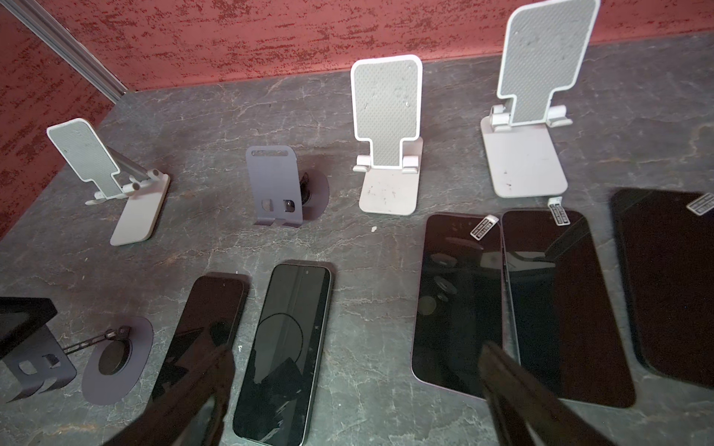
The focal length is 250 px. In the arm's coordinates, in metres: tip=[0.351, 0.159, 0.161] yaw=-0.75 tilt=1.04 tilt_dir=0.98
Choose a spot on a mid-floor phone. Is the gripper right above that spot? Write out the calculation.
Mid-floor phone: pixel (285, 347)
Where the gripper would land: (397, 375)
Offset right in the image ≈ -0.103 m
Offset up in the image ≈ 0.021 m
Image right, in the arm's axes = (cos(yaw), sin(yaw)) = (cos(-0.75), sin(-0.75)) = (0.732, -0.682)
Image up, in the arm's axes = (-sin(yaw), cos(yaw)) = (0.682, 0.732)
Move = offset right * image right + offset up * image up = -0.103 * (0.732, -0.682) + 0.021 * (0.682, 0.732) = (-0.061, 0.086) m
New position = tip + move = (0.351, 0.159) + (-0.061, 0.086) = (0.290, 0.245) m
Distance to move = sqrt((-0.061)^2 + 0.086^2) = 0.105 m
Lined up (within 0.02 m)? 0.105 >= 0.02, so no
